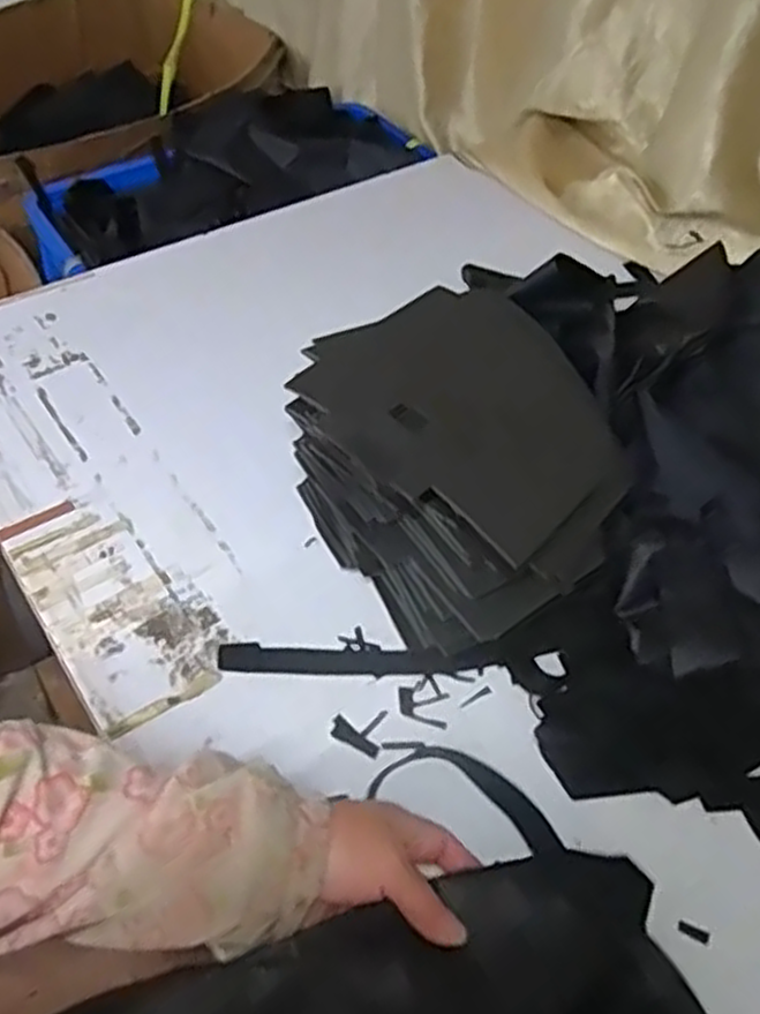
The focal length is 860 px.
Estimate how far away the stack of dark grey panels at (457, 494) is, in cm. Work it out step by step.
Edges: (325, 336), (520, 624)
Real span ≈ 27.1 cm
Apparent span = √((520 − 325)² + (624 − 336)²) = 348 px
Depth = focal length × real span ÷ apparent span = 860 × 27.1 ÷ 348 = 67.0 cm
